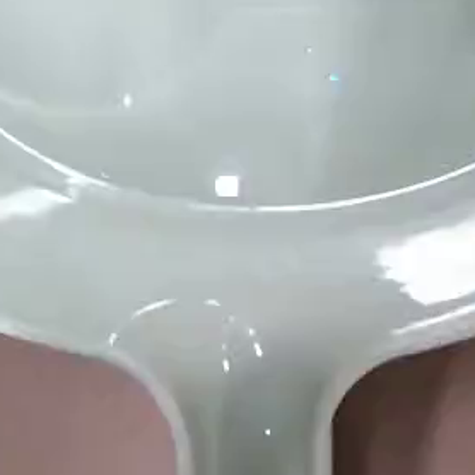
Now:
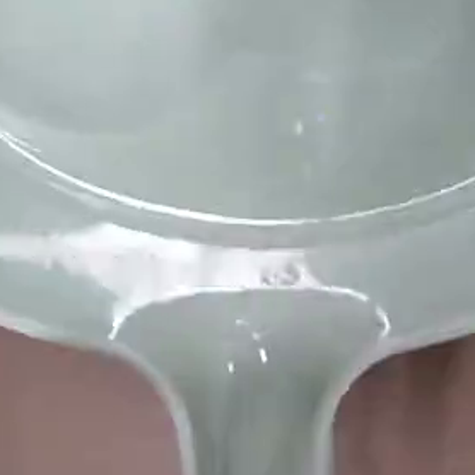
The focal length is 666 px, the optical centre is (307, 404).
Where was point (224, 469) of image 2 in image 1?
moved
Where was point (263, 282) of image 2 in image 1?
moved
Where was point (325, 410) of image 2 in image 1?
moved
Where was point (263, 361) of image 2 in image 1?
moved
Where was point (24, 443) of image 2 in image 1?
out of view
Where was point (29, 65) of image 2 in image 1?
out of view
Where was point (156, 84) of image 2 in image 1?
out of view
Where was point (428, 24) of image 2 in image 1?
out of view
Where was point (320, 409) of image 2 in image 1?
moved
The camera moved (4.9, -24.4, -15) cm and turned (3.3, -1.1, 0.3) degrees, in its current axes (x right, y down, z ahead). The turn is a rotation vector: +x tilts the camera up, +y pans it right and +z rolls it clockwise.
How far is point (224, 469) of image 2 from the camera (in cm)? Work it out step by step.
Match in image 1: it moved, so can't triangulate
Depth ≈ 12.5 cm
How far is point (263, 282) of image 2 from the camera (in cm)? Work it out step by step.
Match in image 1: it moved, so can't triangulate
Depth ≈ 14.2 cm
